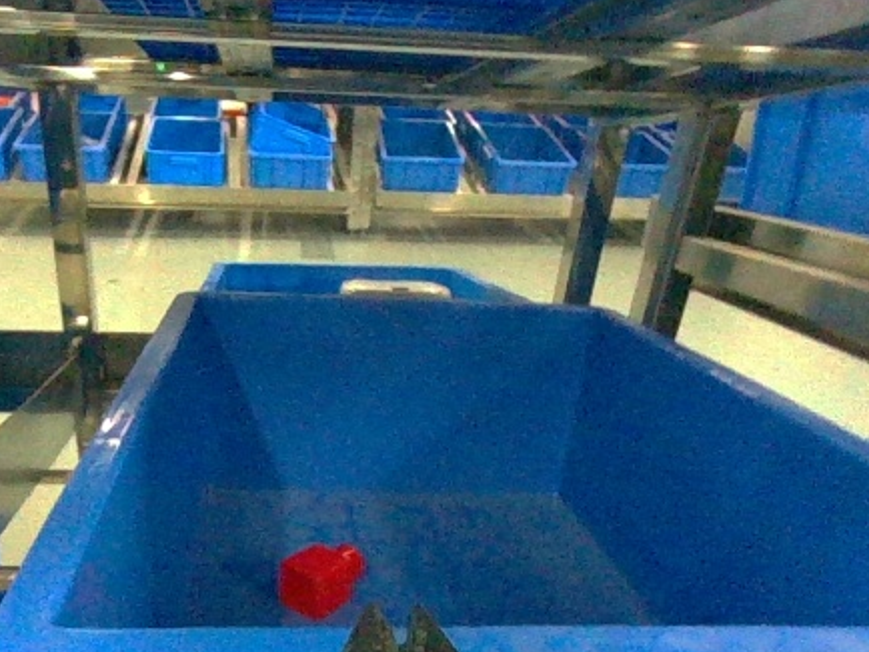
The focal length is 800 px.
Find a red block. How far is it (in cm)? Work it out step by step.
Position in the image: (321, 581)
Edge pixels: (277, 583), (357, 583)
Size in the image = 357 - 277 = 80 px
Physical size ~ 5.4 cm
Distance = focal length * physical size / size in the image = 800 * 5.4 / 80 = 54.0 cm
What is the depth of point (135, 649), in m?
0.20
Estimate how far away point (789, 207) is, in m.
0.98
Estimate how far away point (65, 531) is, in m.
0.26
